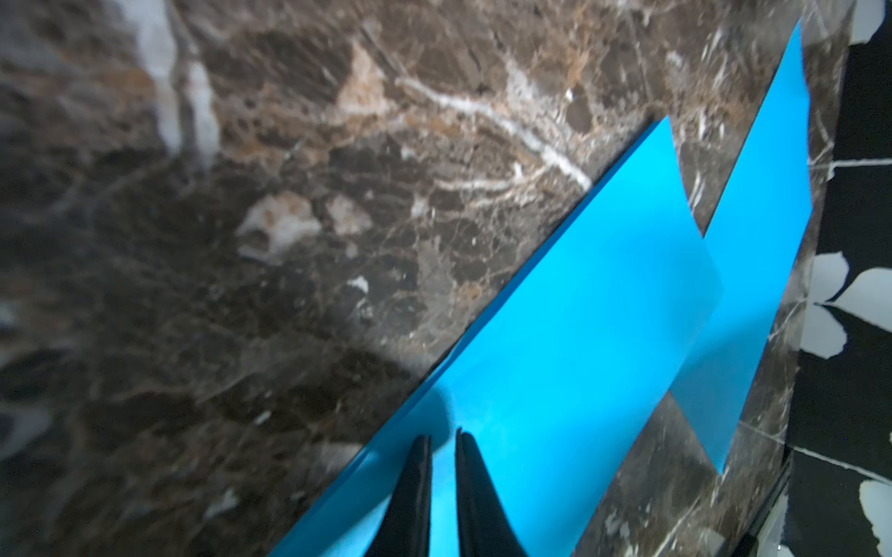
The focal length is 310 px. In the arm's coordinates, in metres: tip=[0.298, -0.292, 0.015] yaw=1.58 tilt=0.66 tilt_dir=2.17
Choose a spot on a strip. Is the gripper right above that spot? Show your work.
Strip: pixel (579, 337)
Going straight down, the gripper lands at: (436, 445)
Gap right in the picture ≈ 0.069 m
Gap up in the picture ≈ 0.020 m
Picture right, in the arm's axes = (cos(yaw), sin(yaw)) = (cos(1.58), sin(1.58)) = (-0.009, 1.000)
Picture up, in the arm's axes = (-sin(yaw), cos(yaw)) = (-1.000, -0.009)
Move = gap right * picture right + gap up * picture up = 0.069 * (-0.009, 1.000) + 0.020 * (-1.000, -0.009) = (-0.021, 0.069) m
New position = tip + move = (0.298, -0.292) + (-0.021, 0.069) = (0.277, -0.223) m
Length of the move = sqrt((-0.021)^2 + 0.069^2) = 0.072 m
Lined up (within 0.02 m)? 0.072 >= 0.02, so no
